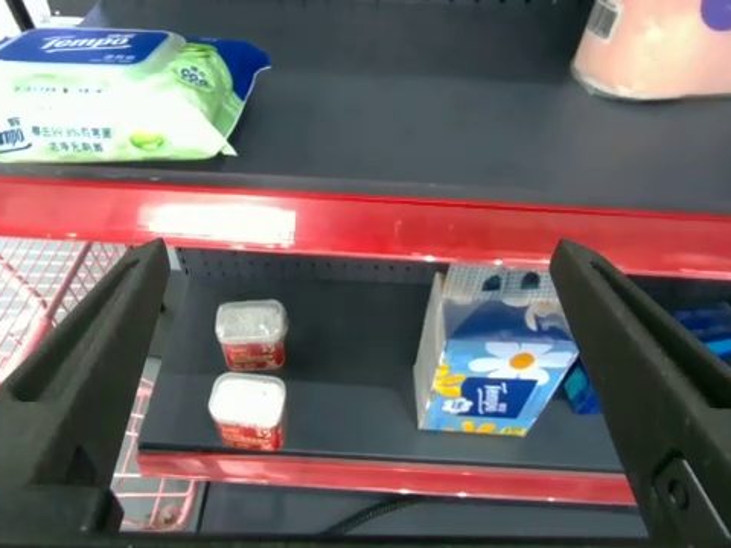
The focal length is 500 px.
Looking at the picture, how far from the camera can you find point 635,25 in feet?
1.191

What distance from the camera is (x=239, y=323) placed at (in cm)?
65.3

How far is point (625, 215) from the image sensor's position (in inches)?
12.34

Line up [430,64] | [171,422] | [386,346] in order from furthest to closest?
[386,346]
[171,422]
[430,64]

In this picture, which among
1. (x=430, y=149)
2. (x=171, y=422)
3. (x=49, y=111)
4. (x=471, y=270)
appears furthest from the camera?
(x=171, y=422)

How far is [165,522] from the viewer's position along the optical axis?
3.011 feet

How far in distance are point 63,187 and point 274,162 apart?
0.134m

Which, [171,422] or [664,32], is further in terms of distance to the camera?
[171,422]

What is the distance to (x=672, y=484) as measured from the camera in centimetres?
8.7

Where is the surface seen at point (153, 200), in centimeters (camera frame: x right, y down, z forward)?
(-13.2, -4.6, 29.9)

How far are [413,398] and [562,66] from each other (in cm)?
43.4

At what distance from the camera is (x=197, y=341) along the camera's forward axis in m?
0.723

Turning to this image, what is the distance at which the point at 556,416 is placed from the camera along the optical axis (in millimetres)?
682

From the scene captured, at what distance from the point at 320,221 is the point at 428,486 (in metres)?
0.453

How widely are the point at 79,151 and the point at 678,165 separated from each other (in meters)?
0.376

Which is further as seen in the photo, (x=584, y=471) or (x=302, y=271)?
(x=302, y=271)

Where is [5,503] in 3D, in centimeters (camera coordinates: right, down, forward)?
(-4.5, 2.9, 5.8)

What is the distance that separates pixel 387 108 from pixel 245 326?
38.1 centimetres

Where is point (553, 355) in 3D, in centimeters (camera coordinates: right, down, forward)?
(18.6, 8.2, 51.9)

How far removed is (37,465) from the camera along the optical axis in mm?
64

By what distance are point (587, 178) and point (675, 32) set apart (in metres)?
0.130

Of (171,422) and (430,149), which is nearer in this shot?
(430,149)

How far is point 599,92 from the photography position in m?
0.399
